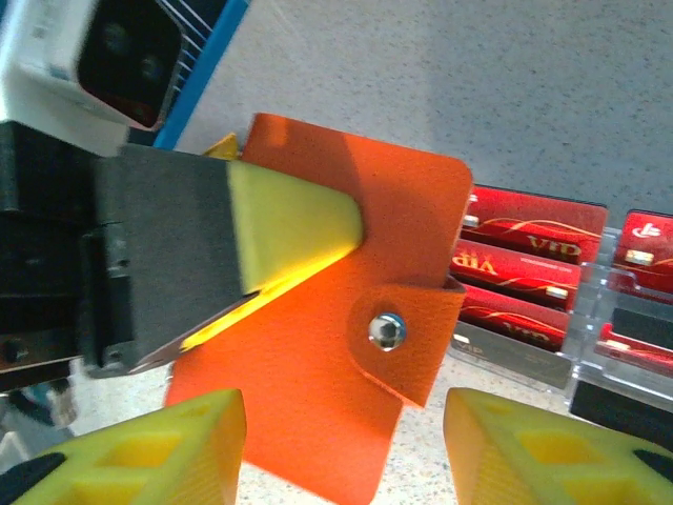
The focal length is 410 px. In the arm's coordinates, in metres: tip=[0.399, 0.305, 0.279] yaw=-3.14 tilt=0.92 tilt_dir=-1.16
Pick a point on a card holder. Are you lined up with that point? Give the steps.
Card holder: at (315, 347)
Where the gripper would land if lowered vertically: (385, 409)
Error right in the picture ≈ -0.018 m
Error up in the picture ≈ 0.017 m
Picture right, in the arm's axes = (cos(yaw), sin(yaw)) = (cos(-3.14), sin(-3.14)) = (-1.000, -0.002)
Picture up, in the arm's axes = (-sin(yaw), cos(yaw)) = (0.002, -1.000)
Move = error right × picture right + error up × picture up = -0.018 × (-1.000, -0.002) + 0.017 × (0.002, -1.000) = (0.018, -0.017) m
Target = tip + move = (0.399, 0.305) + (0.018, -0.017) = (0.417, 0.288) m
Length of the move = √(0.018² + (-0.017)²) = 0.025 m
Lined up (within 0.02 m)? 0.025 ≥ 0.02, so no
